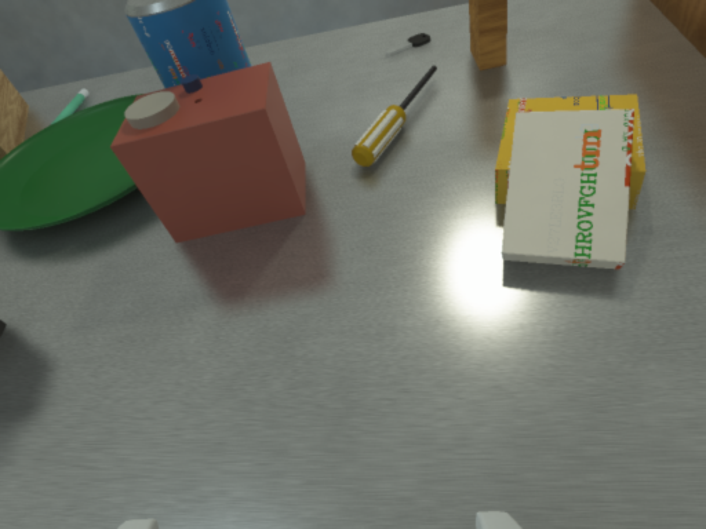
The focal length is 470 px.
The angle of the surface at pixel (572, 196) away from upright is 61°.
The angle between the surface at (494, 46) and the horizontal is 90°.
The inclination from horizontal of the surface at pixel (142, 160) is 90°.
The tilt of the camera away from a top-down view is 45°.
